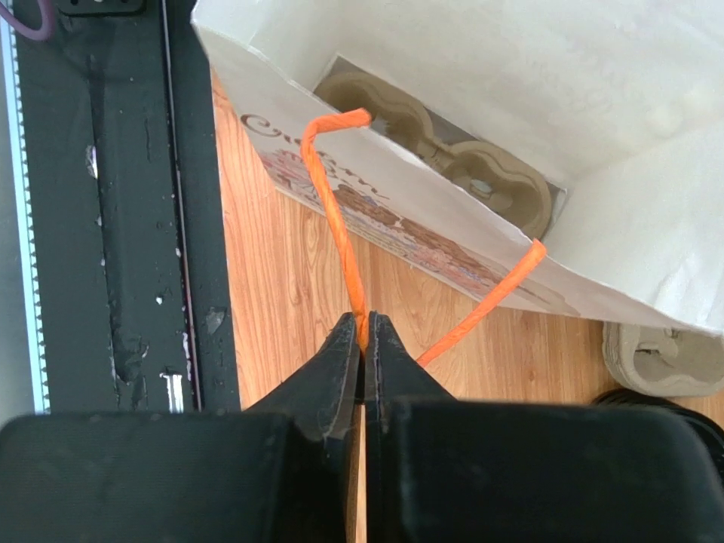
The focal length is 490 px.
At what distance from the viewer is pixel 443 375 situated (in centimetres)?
43.7

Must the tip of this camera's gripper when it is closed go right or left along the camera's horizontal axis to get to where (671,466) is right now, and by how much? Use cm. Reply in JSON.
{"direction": "right", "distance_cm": 2.1}

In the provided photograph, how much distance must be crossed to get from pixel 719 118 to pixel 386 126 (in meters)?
0.181

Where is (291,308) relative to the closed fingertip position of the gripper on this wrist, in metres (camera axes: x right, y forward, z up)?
(-0.061, 0.277, -0.015)

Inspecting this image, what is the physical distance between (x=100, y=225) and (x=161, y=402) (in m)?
0.158

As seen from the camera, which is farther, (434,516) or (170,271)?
(170,271)

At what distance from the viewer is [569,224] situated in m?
0.306

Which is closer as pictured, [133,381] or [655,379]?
[655,379]

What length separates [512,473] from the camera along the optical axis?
31 millimetres

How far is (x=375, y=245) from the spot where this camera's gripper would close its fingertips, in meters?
0.284

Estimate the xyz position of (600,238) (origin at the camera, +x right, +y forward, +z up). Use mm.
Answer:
(133, 269, 18)

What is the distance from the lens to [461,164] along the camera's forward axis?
0.333 metres

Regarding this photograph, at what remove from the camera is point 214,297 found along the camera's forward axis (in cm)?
43.5

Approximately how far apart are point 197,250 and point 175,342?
0.268 feet

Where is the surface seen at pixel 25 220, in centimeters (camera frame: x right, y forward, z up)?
(-28.3, 40.5, 4.3)

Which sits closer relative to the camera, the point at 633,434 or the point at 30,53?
the point at 633,434

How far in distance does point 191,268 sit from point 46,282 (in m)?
0.117

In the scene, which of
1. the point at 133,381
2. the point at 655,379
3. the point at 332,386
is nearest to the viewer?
the point at 332,386

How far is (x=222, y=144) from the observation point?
1.386 ft

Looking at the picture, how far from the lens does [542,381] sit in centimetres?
44.4

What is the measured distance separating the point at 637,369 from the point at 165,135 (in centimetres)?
44.3

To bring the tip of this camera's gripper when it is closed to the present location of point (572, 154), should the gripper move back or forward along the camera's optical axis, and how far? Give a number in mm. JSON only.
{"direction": "forward", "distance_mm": 150}

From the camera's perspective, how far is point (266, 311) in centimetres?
42.5

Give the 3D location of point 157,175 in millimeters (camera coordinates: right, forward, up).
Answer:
(-176, 416, 83)

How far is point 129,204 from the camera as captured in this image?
0.413m

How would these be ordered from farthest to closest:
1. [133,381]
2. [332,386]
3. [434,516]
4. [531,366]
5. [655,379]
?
[531,366] > [133,381] > [655,379] > [332,386] > [434,516]

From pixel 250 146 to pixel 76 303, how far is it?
0.648 ft
